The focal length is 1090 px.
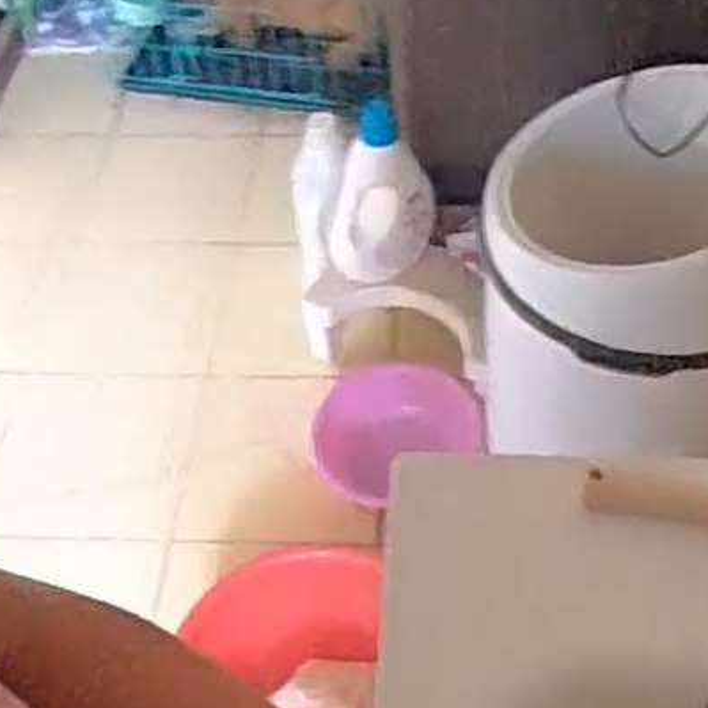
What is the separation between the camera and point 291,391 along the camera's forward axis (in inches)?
67.80

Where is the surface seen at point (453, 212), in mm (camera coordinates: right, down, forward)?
(158, -224, 1699)

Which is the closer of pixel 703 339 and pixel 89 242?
pixel 703 339

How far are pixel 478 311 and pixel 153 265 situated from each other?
2.326 feet

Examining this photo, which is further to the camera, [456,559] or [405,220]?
[405,220]

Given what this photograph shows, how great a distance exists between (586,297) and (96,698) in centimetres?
83.7

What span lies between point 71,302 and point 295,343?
0.444 m

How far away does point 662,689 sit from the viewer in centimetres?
60.9

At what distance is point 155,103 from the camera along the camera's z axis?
217.0cm

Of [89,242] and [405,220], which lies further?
[89,242]

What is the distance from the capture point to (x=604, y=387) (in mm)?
1477

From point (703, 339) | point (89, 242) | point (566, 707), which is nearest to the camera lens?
point (566, 707)

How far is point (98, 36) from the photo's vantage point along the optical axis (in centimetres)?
218.4

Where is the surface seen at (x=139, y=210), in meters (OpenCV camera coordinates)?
(-0.396, -0.269, 2.053)

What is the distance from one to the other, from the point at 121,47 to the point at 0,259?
484mm

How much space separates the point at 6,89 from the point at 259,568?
1.238 meters

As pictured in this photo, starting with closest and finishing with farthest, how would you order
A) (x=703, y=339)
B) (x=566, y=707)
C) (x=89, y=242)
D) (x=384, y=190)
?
1. (x=566, y=707)
2. (x=703, y=339)
3. (x=384, y=190)
4. (x=89, y=242)

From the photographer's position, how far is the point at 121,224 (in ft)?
6.700

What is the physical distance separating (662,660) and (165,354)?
1545 millimetres

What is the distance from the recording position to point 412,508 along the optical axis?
0.679 m

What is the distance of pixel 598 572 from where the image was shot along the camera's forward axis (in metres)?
0.639

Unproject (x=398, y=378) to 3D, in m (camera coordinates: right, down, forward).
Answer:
(0.068, 0.036, 1.629)

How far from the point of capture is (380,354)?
1654 mm
